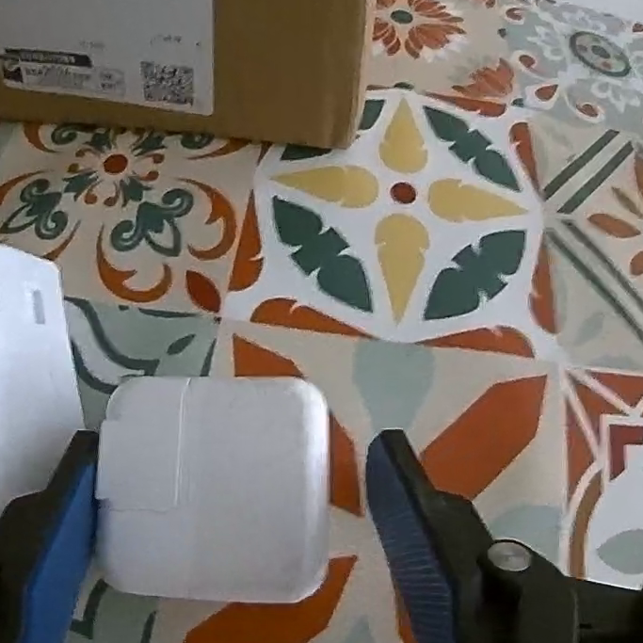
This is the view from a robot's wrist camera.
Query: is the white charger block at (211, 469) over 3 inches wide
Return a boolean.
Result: false
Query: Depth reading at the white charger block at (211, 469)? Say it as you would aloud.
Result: four inches
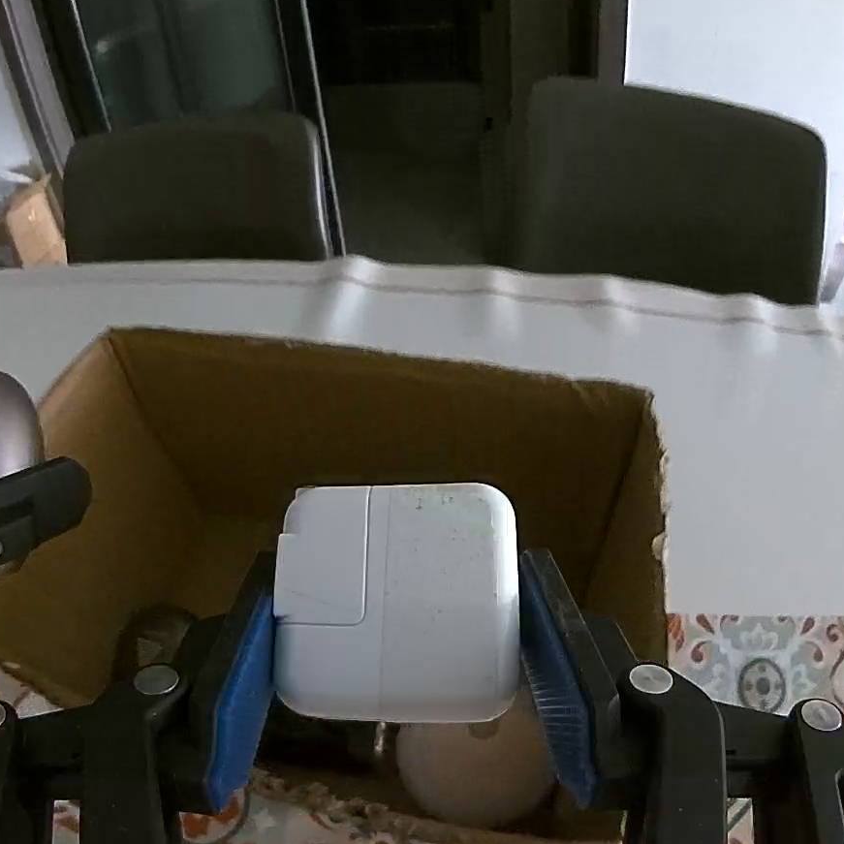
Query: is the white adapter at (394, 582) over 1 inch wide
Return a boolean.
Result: true
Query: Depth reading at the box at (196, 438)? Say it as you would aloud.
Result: eleven inches
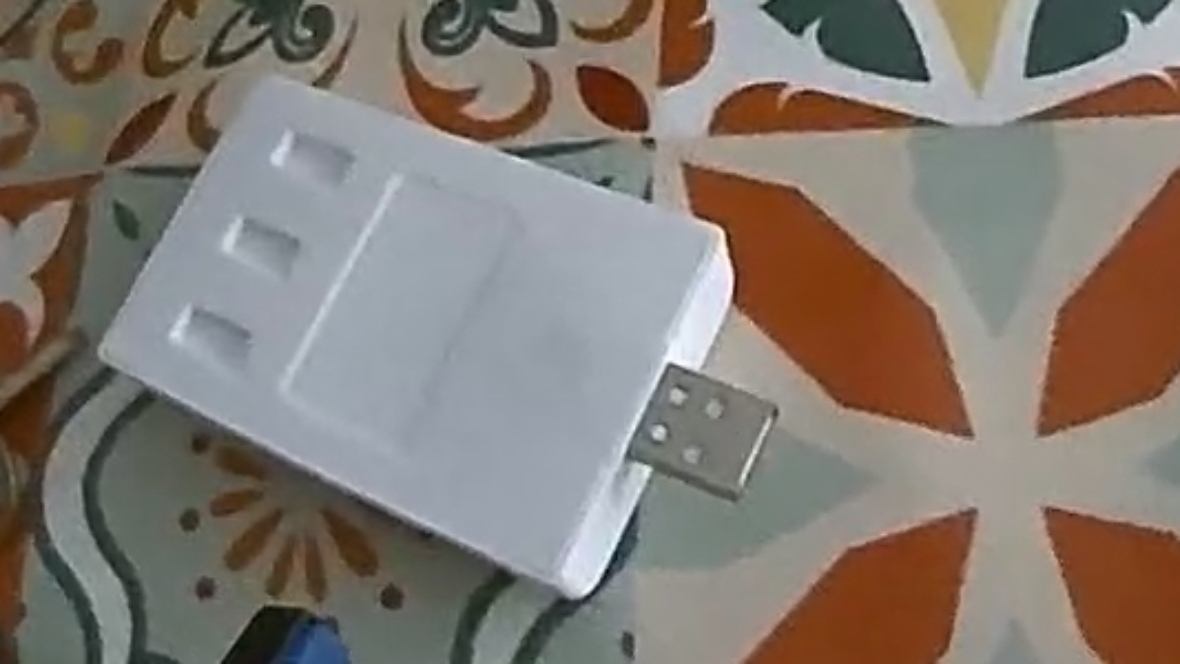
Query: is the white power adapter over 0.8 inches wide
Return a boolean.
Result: true
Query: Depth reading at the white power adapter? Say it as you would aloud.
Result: seven inches
